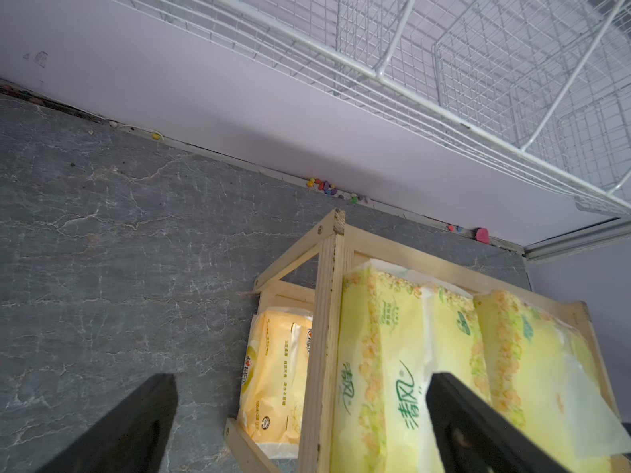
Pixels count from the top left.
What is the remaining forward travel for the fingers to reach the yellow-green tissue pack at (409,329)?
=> 0.055 m.
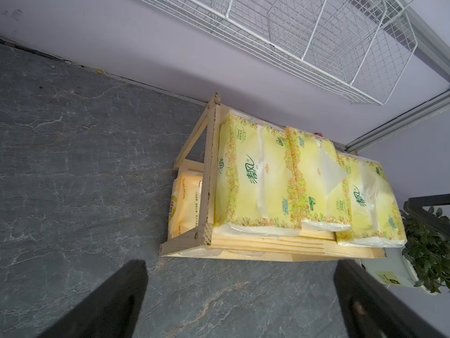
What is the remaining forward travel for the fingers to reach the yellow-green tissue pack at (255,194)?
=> 0.115 m.
